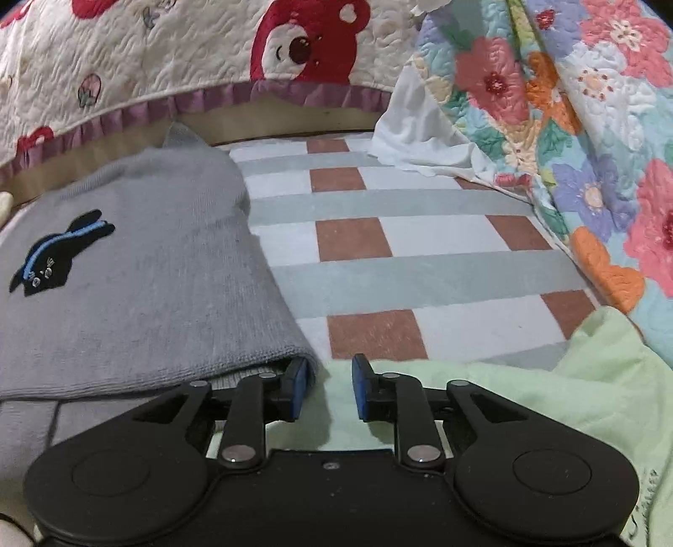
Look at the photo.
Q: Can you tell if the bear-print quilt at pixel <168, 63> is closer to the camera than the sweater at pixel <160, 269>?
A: no
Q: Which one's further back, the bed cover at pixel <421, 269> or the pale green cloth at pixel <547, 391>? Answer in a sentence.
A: Of the bed cover at pixel <421, 269> and the pale green cloth at pixel <547, 391>, the one sitting further away is the bed cover.
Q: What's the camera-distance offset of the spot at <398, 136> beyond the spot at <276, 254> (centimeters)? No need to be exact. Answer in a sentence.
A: The depth of the spot at <398, 136> exceeds that of the spot at <276, 254> by 19 cm.
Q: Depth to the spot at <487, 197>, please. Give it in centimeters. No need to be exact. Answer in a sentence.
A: The camera is separated from the spot at <487, 197> by 37 cm.
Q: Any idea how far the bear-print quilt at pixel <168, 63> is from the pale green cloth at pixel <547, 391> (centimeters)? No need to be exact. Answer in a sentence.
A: The 3D distance between the bear-print quilt at pixel <168, 63> and the pale green cloth at pixel <547, 391> comes to 67 cm.
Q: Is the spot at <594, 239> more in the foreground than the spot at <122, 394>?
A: no
